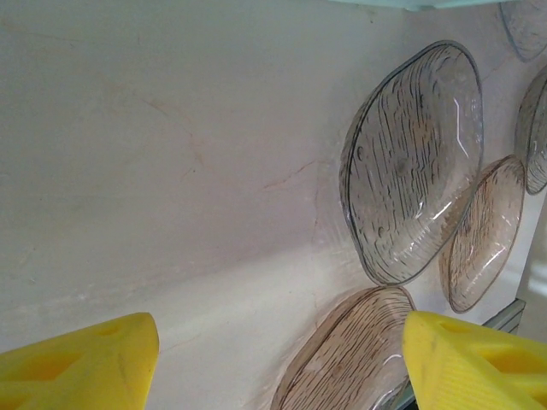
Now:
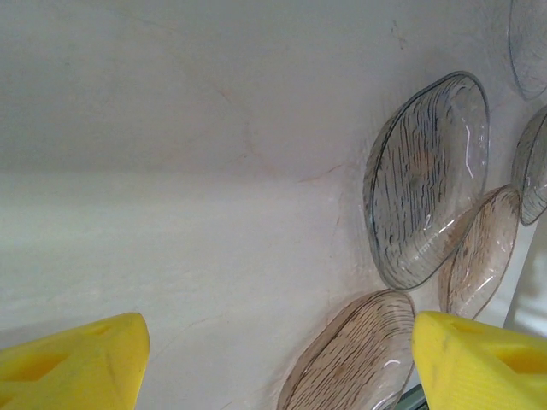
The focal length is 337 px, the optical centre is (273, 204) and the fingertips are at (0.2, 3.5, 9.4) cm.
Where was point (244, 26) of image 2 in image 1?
[169, 24]
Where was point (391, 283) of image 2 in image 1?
[381, 279]
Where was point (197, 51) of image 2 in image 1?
[114, 62]
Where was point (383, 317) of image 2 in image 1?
[380, 310]
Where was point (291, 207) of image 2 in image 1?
[260, 215]
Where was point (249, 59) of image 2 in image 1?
[181, 61]
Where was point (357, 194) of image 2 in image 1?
[335, 190]
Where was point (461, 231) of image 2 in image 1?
[459, 213]
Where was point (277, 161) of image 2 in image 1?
[234, 170]
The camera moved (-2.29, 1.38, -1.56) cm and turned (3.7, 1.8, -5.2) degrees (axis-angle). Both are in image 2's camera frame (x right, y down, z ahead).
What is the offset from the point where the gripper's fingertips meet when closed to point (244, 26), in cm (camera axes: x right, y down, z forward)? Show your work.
Match in image 1: (169, 24)
Lens distortion: small
With the camera's turn undone = (169, 24) rotated by (-3.7, -1.8, 5.2) degrees = (176, 41)
Disparity in x = 176 - 244 = -68 px
Pixels from centre = 176 - 273 = -97 px
Depth = (focal length · move right - pixels from centre · move ahead) / disparity = (337 · (-2.29) - (-97) · (-1.56)) / (-68) = (-771.73 - 151.32) / (-68) = -923.05 / (-68) = 13.6 cm
Right of the camera = (x - centre x) · depth / focal length = (244 - 273) · 13.6 / 337 = -1.2 cm
Down from the camera = (y - centre y) · depth / focal length = (26 - 204) · 13.6 / 337 = -7.2 cm
Offset = (right, down, depth) - fingertips = (-1.2, -7.2, 13.6) - (0.2, 3.5, 9.4) = (-1.4, -10.7, 4.2) cm
Between the fingers? no
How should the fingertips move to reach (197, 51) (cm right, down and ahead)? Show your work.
Match in image 1: (114, 62)
Lens distortion: small
With the camera's turn undone = (114, 62) rotated by (-3.7, -1.8, 5.2) degrees = (118, 71)
Disparity in x = 118 - 197 = -79 px
Pixels from centre = 118 - 273 = -155 px
Depth = (focal length · move right - pixels from centre · move ahead) / disparity = (337 · (-2.29) - (-155) · (-1.56)) / (-79) = (-771.73 - 241.8) / (-79) = -1013.53 / (-79) = 12.8 cm
Right of the camera = (x - centre x) · depth / focal length = (197 - 273) · 12.8 / 337 = -2.9 cm
Down from the camera = (y - centre y) · depth / focal length = (51 - 204) · 12.8 / 337 = -5.8 cm
Offset = (right, down, depth) - fingertips = (-2.9, -5.8, 12.8) - (0.2, 3.5, 9.4) = (-3.1, -9.3, 3.4) cm
Between the fingers? no
